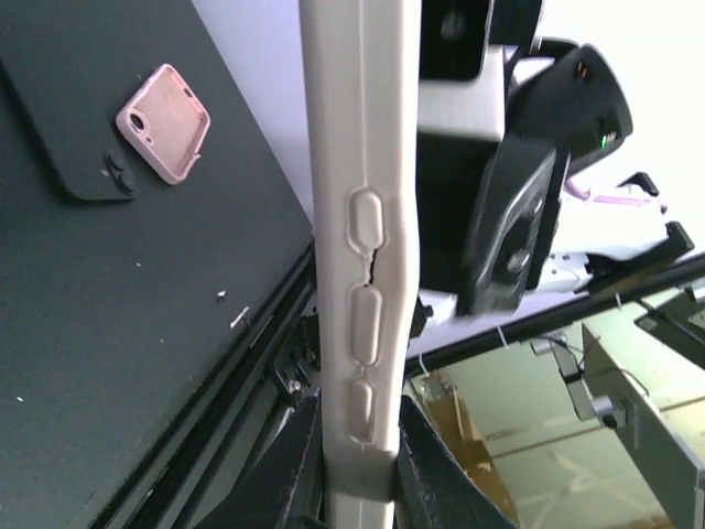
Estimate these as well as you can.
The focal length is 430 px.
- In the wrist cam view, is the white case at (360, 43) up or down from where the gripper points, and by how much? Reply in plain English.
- You need 0.073 m up.
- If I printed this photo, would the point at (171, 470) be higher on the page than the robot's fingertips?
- No.
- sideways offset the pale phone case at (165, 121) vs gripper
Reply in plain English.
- Around 0.193 m to the left.
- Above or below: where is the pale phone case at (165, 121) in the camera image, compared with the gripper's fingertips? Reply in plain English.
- In the camera image, the pale phone case at (165, 121) is above the gripper's fingertips.
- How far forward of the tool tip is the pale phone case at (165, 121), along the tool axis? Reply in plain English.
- I'd say 0.373 m.
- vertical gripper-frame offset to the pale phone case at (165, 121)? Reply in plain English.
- Moving 0.018 m up aligns it.
